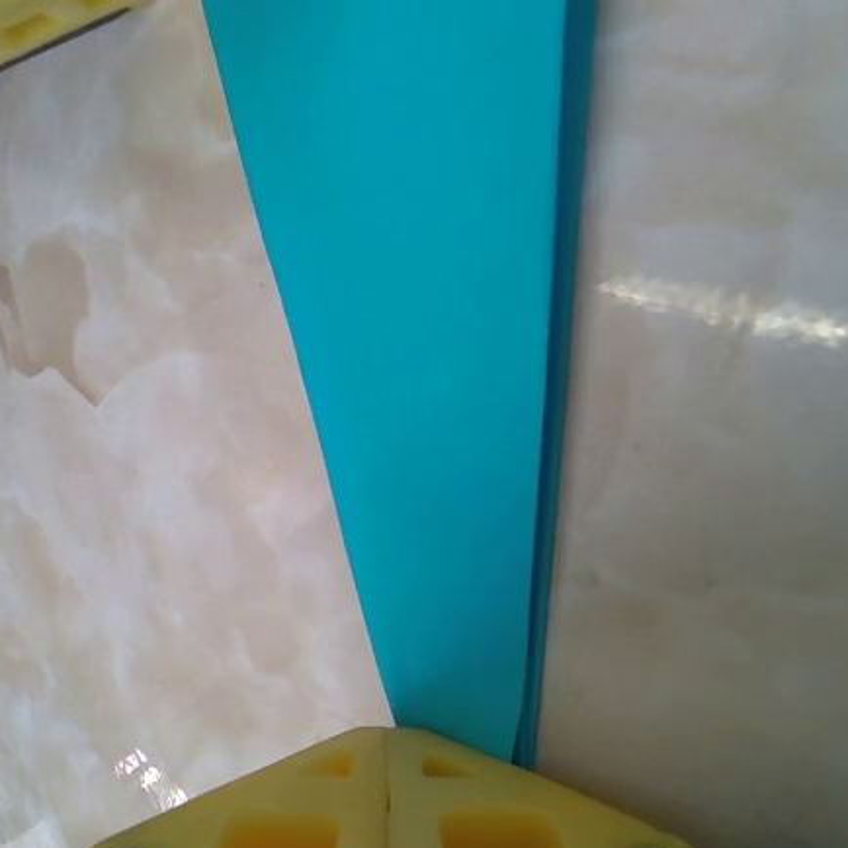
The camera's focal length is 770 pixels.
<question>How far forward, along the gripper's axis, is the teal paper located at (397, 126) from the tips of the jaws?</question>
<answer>About 0.013 meters, forward only.</answer>
